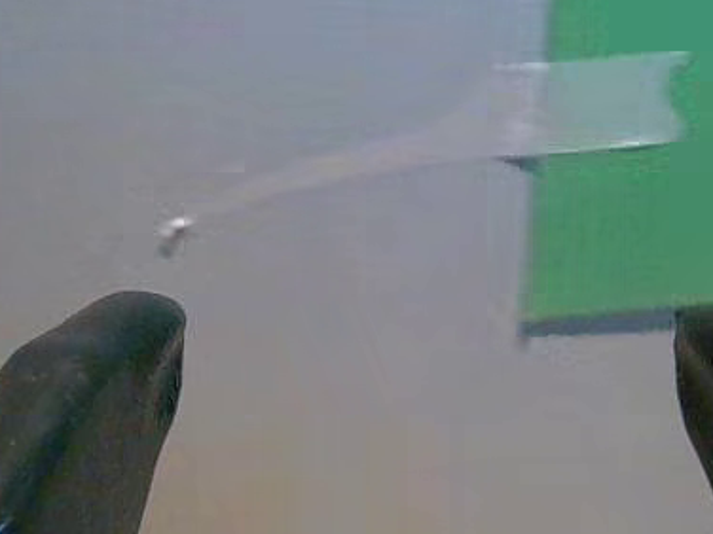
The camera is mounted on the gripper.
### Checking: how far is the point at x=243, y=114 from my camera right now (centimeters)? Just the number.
38.1

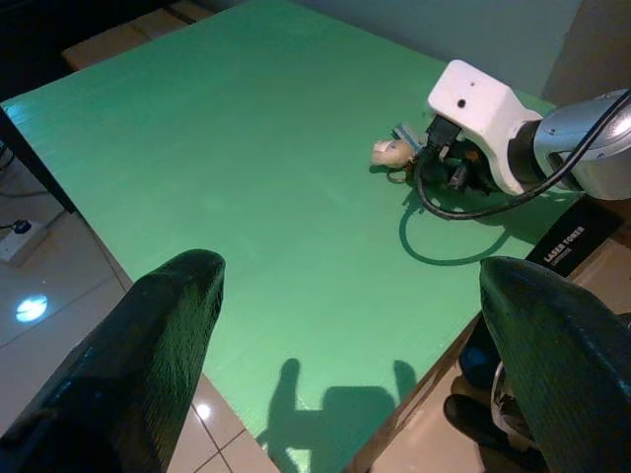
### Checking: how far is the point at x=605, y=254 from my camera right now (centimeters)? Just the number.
89.7

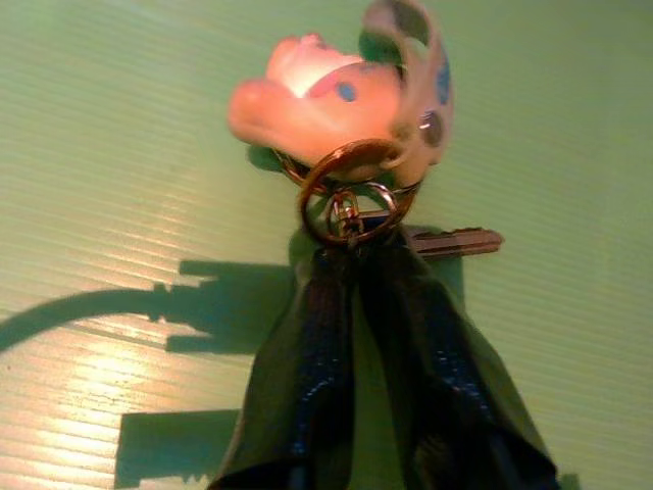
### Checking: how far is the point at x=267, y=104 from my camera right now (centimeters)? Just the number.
9.1

